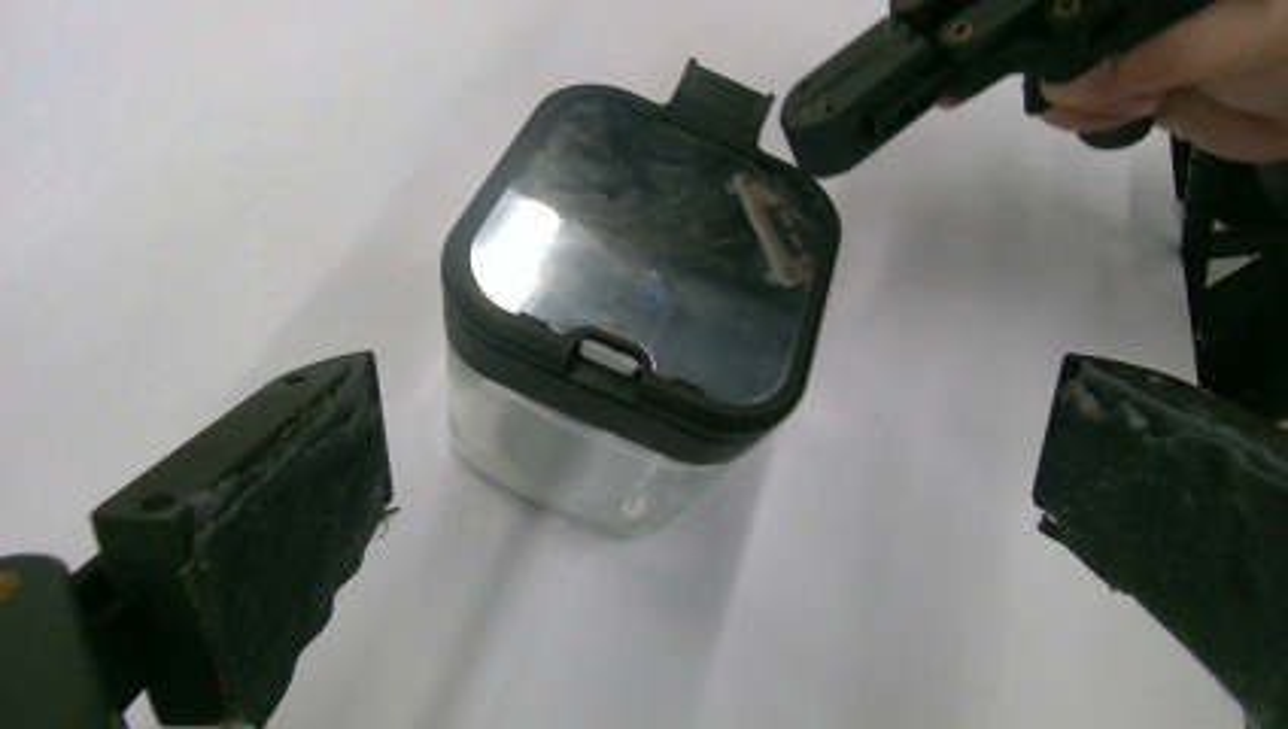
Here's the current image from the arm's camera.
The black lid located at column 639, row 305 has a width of 7.5 centimetres.
